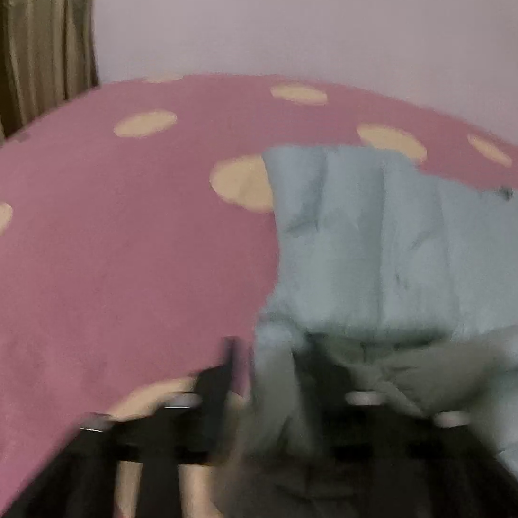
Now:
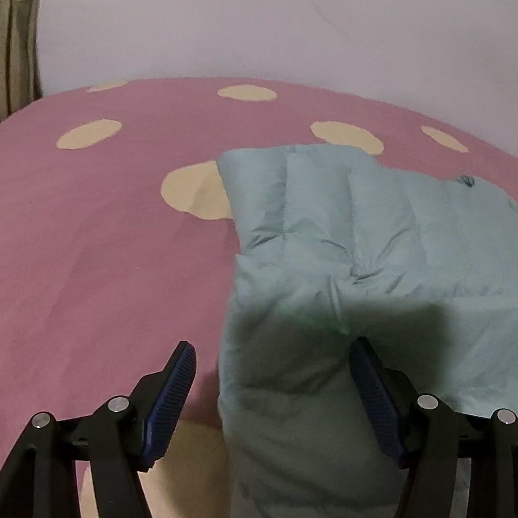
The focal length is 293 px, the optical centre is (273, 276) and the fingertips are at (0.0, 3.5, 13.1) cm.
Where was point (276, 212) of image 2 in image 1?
[313, 205]
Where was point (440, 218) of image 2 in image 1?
[471, 227]
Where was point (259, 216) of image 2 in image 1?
[297, 207]
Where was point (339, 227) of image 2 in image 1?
[371, 222]
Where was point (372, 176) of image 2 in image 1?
[409, 181]
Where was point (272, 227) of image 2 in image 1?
[308, 218]
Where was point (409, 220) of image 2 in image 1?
[440, 226]
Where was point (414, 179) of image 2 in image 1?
[452, 187]
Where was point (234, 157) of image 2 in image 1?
[279, 153]
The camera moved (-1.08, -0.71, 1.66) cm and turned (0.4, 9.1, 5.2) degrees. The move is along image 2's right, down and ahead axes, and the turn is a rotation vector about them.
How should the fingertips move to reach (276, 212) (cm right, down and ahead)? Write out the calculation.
Match in image 1: (313, 205)
Lens distortion: small
Without the rotation = (313, 205) rotated by (-0.4, -9.1, -5.2) degrees = (260, 206)
Disparity in x = 260 - 276 = -16 px
Pixels from centre = 260 - 273 = -13 px
Depth = (focal length * move right - pixels from centre * move ahead) / disparity = (293 * (-1.08) - (-13) * 1.66) / (-16) = (-316.44 - (-21.58)) / (-16) = -294.86 / (-16) = 18.4 cm
Right of the camera = (x - centre x) * depth / focal length = (276 - 273) * 18.4 / 293 = 0.2 cm
Down from the camera = (y - centre y) * depth / focal length = (212 - 276) * 18.4 / 293 = -4.0 cm
Offset = (right, down, depth) - fingertips = (0.2, -4.0, 18.4) - (0.0, 3.5, 13.1) = (0.2, -7.5, 5.3) cm
Would closing now pinch that exact spot? no
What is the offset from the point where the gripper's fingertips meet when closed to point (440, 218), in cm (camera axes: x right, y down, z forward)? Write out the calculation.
Match in image 1: (471, 227)
Lens distortion: too large to triangulate
Depth ≈ 22.9 cm
Right of the camera ≈ 15.0 cm
Down from the camera ≈ -5.2 cm
Offset = (right, down, depth) - fingertips = (15.0, -5.2, 22.9) - (0.0, 3.5, 13.1) = (15.0, -8.7, 9.8) cm
Would closing now pinch that exact spot? no
